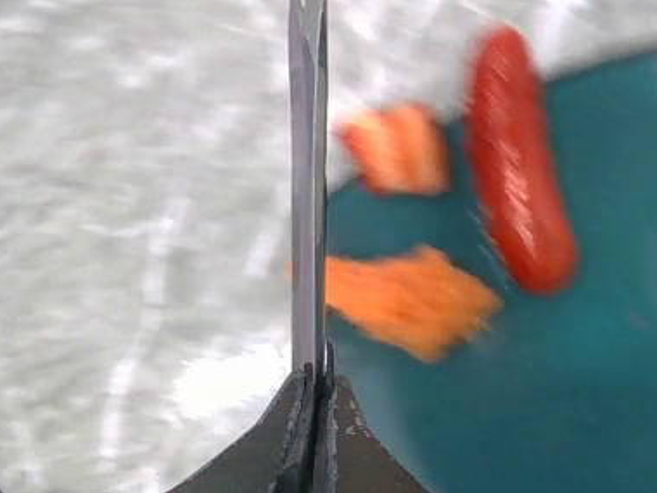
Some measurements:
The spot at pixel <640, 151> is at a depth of 25.7 cm.
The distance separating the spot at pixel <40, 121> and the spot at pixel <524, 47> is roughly 21.7 cm.
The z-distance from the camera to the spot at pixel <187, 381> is 28.6 cm.
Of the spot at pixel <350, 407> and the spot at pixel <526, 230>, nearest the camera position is the spot at pixel <350, 407>.
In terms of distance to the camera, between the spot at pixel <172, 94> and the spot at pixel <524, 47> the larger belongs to the spot at pixel <172, 94>.
